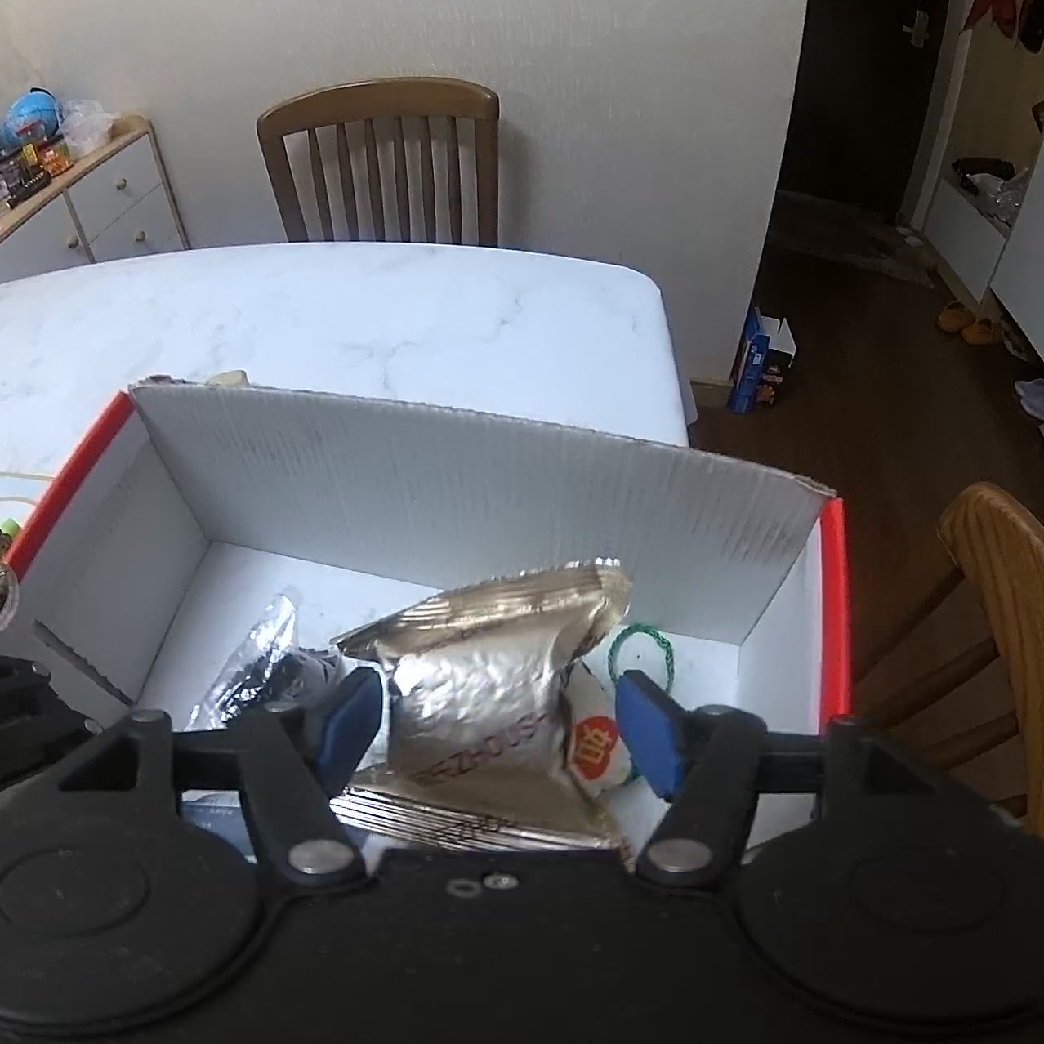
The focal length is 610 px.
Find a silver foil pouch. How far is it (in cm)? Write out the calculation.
Position in the image: (476, 662)
Edges: (476, 585), (517, 768)
Size in the image = √((517 - 476)² + (768 - 585)²) = 188 px
Actual size ≈ 4.6 cm
Depth = focal length · actual size / size in the image = 610 · 4.6 / 188 = 14.9 cm
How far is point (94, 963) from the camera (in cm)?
3.4
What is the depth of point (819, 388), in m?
1.49
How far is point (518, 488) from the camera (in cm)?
21.6
